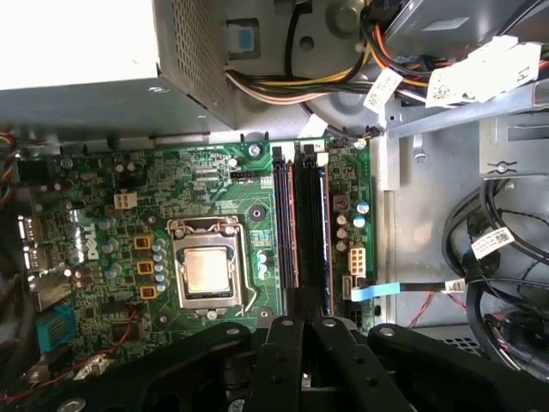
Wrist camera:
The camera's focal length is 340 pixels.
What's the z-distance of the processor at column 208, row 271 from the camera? about 240 millimetres
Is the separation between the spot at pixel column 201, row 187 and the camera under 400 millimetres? yes
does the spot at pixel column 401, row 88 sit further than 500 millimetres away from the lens no
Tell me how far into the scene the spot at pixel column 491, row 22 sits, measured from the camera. about 169 millimetres
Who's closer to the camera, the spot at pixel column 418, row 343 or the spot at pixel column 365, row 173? the spot at pixel column 418, row 343
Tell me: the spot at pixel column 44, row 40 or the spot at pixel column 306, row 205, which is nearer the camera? the spot at pixel column 44, row 40
